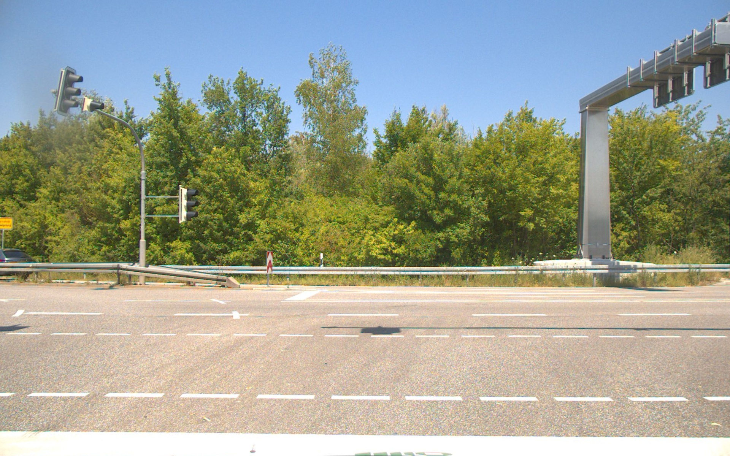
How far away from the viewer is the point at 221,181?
2977cm

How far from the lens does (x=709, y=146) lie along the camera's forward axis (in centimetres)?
3264

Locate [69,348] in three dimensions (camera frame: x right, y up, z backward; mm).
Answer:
(-3969, -1561, -8074)

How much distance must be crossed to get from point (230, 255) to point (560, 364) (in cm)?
2475

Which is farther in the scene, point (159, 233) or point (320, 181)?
point (320, 181)

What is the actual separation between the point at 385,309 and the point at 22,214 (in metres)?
32.1

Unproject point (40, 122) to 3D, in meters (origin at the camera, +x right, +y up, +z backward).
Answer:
(-23.05, 6.74, -42.79)

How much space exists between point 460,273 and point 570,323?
15.1m

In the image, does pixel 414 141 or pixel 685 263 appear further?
pixel 414 141

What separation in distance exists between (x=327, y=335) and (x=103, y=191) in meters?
29.6

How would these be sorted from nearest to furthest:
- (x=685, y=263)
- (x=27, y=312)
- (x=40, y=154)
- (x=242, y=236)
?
(x=27, y=312) < (x=685, y=263) < (x=242, y=236) < (x=40, y=154)

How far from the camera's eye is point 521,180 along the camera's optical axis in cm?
2810

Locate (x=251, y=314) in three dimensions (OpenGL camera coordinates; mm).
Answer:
(-2375, -1714, -12201)

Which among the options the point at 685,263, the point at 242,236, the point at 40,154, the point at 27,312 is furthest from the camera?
the point at 40,154

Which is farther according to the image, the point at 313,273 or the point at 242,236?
the point at 242,236

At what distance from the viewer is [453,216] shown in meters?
27.5

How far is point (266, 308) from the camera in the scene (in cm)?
1347

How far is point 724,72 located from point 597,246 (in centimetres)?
972

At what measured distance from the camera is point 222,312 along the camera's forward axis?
12.6 meters

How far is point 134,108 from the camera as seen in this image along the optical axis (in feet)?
133

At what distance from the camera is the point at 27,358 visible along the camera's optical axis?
7385 millimetres

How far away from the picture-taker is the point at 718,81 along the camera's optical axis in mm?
20280

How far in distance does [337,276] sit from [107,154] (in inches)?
664
